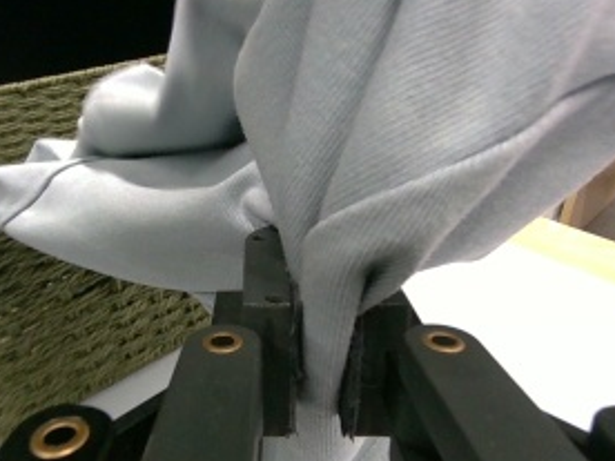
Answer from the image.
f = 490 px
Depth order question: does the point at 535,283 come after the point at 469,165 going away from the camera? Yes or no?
yes
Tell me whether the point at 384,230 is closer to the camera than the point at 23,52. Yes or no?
yes
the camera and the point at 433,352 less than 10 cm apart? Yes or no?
yes
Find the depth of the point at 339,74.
Approximately 7.2 cm.
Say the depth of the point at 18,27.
The point at 18,27 sits about 58.3 cm away.
